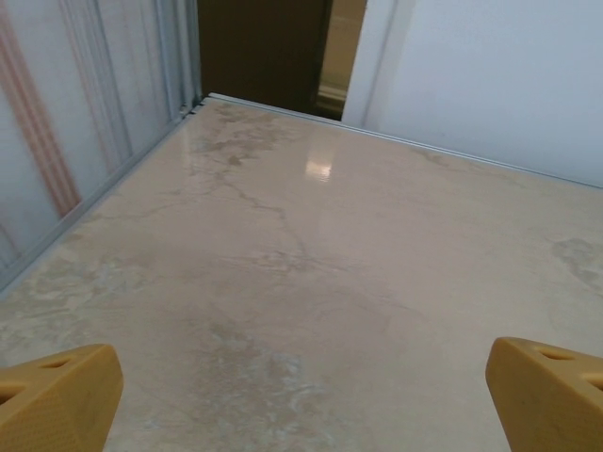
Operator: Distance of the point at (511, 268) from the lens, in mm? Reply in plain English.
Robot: Looking through the camera, the point at (511, 268) is about 354 millimetres away.
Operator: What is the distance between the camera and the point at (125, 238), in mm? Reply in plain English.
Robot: The distance between the lens and the point at (125, 238) is 327 millimetres.
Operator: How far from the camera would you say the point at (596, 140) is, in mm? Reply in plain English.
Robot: The point at (596, 140) lies at roughly 533 millimetres from the camera.
